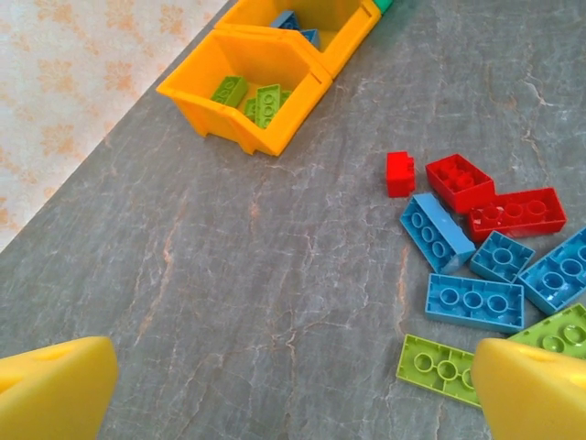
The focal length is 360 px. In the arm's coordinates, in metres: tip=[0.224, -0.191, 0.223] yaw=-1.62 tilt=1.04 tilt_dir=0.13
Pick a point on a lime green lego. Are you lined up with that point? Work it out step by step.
Lime green lego: at (438, 367)
Where the gripper would land if lowered vertically: (382, 413)
Offset right in the image ~ 0.044 m
Offset up in the image ~ 0.026 m
Image right, in the arm's axes = (cos(yaw), sin(yaw)) = (cos(-1.62), sin(-1.62)) = (-0.049, -0.999)
Image up, in the arm's axes = (-sin(yaw), cos(yaw)) = (0.999, -0.049)
Move = offset right * image right + offset up * image up = 0.044 * (-0.049, -0.999) + 0.026 * (0.999, -0.049) = (0.024, -0.045) m
Goal = tip + move = (0.224, -0.191) + (0.024, -0.045) = (0.248, -0.236) m
Distance to move = sqrt(0.024**2 + (-0.045)**2) = 0.051 m
Lined up (within 0.02 m)? 0.051 >= 0.02, so no
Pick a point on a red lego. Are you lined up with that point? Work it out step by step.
Red lego: at (462, 185)
Where the gripper would land if lowered vertically: (382, 413)
Offset right in the image ~ 0.091 m
Offset up in the image ~ 0.160 m
Image right, in the arm's axes = (cos(yaw), sin(yaw)) = (cos(-1.62), sin(-1.62)) = (-0.049, -0.999)
Image up, in the arm's axes = (-sin(yaw), cos(yaw)) = (0.999, -0.049)
Move = offset right * image right + offset up * image up = 0.091 * (-0.049, -0.999) + 0.160 * (0.999, -0.049) = (0.155, -0.099) m
Goal = tip + move = (0.224, -0.191) + (0.155, -0.099) = (0.379, -0.290) m
Distance to move = sqrt(0.155**2 + (-0.099)**2) = 0.184 m
Lined up (within 0.02 m)? 0.184 >= 0.02, so no
